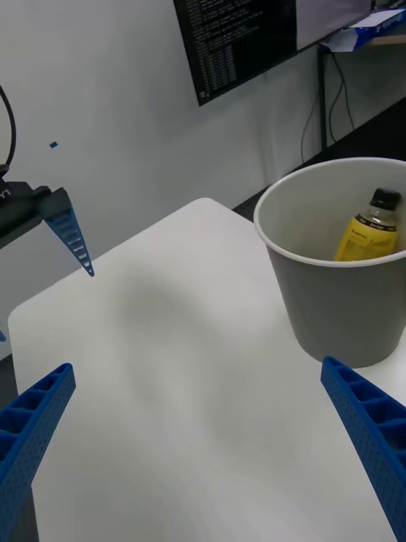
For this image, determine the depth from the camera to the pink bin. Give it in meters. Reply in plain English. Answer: I don't see a pink bin.
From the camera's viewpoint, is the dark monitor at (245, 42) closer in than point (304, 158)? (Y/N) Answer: Y
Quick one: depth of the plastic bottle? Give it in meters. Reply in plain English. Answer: The distance between the lens and the plastic bottle is 0.42 meters.
